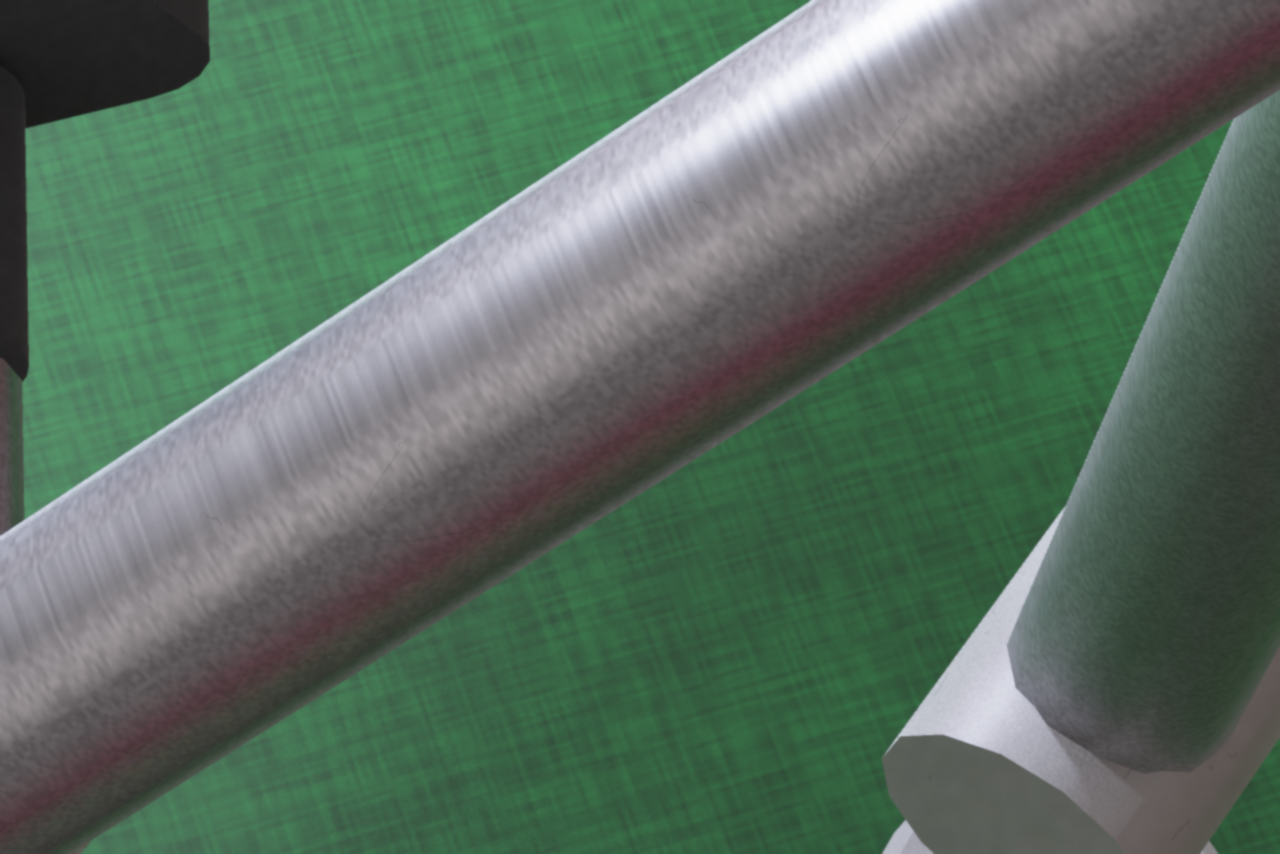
Give the depth of the surface at x=622, y=653 relative to the camera. Report lengths in centimeters. Use a full sentence.
The surface at x=622, y=653 appears at a camera distance of 125.6 cm.
If I drew a straight line from the surface at x=483, y=658 to the surface at x=940, y=782, how long would it be? Report lengths in centimeters. Use a full sentence.
The Euclidean distance from the surface at x=483, y=658 to the surface at x=940, y=782 measures 19.2 cm.
What is the distance between the camera and the surface at x=706, y=704? Report lengths in centimeters. Use a full sentence.
The camera sees the surface at x=706, y=704 at a depth of 125.0 cm.
